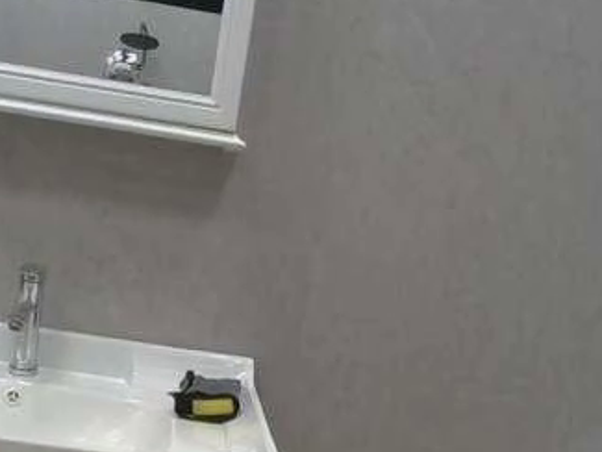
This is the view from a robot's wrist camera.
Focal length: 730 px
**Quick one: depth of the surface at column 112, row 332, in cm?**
Roughly 129 cm from the viewpoint.

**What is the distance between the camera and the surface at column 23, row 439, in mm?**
The camera is 817 mm from the surface at column 23, row 439.

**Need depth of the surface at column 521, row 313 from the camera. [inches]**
Estimated at 56 in.

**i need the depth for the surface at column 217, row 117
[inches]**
Approximately 47 in.

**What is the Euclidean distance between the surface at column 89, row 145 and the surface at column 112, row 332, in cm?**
It comes to 34 cm.

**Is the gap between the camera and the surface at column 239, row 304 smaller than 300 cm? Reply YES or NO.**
YES

